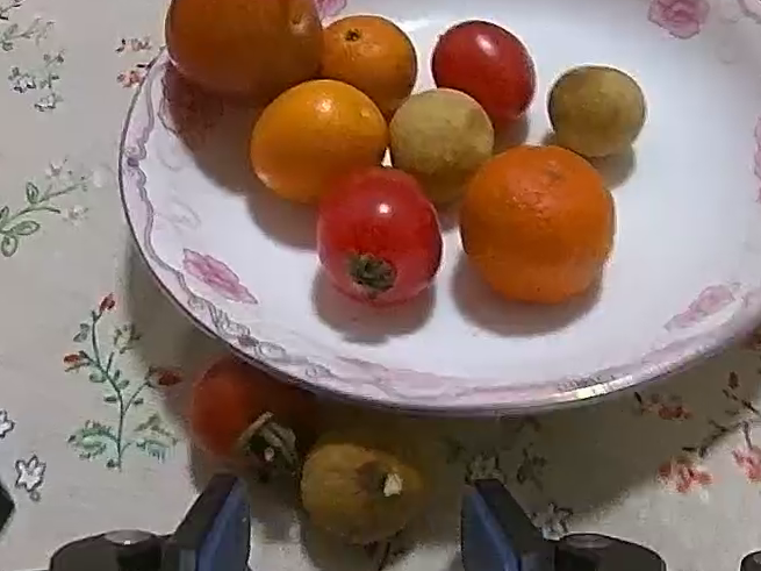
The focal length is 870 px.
To centre the large tomato at (243, 26) in a zoomed-in view, which direction should the view window pan, left or right? left
From which side of the photo should a sideways-moving cover start so that the red cherry tomato at (235, 409) stays visible longer than the brown longan, right or left? right
If my eyes are on the red cherry tomato at (235, 409) and I'm where the camera is, should I glance right or left to spot the brown longan? right
